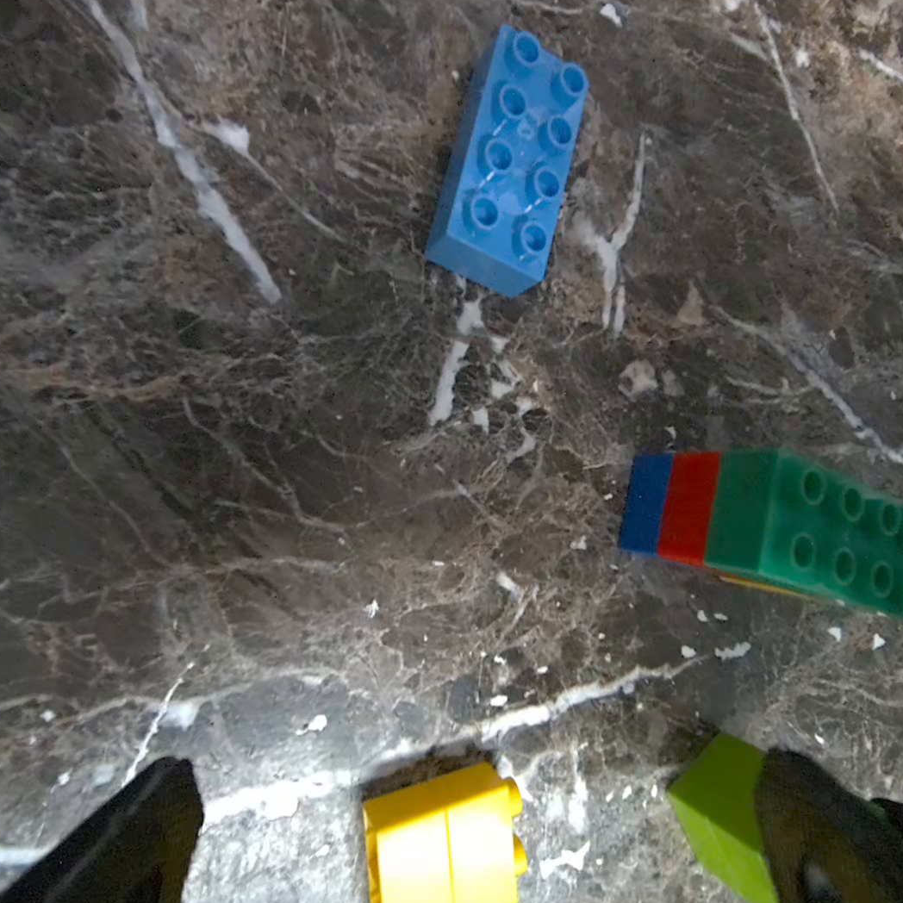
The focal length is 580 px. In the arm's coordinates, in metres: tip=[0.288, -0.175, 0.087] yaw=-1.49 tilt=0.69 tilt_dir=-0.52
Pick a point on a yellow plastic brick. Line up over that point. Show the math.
Yellow plastic brick: pixel (443, 858)
Going straight down, the gripper lands at: (358, 663)
Offset right in the picture ≈ 0.019 m
Offset up in the picture ≈ -0.046 m
Picture right, in the arm's axes = (cos(yaw), sin(yaw)) = (cos(-1.49), sin(-1.49)) = (0.081, -0.997)
Picture up, in the arm's axes = (-sin(yaw), cos(yaw)) = (0.997, 0.081)
Move = offset right * picture right + offset up * picture up = 0.019 * (0.081, -0.997) + (-0.046) * (0.997, 0.081) = (-0.044, -0.023) m
New position = tip + move = (0.288, -0.175) + (-0.044, -0.023) = (0.244, -0.198) m
Length of the move = sqrt((-0.044)^2 + (-0.023)^2) = 0.050 m
Lined up before moving (within 0.02 m)? 0.050 >= 0.02, so no
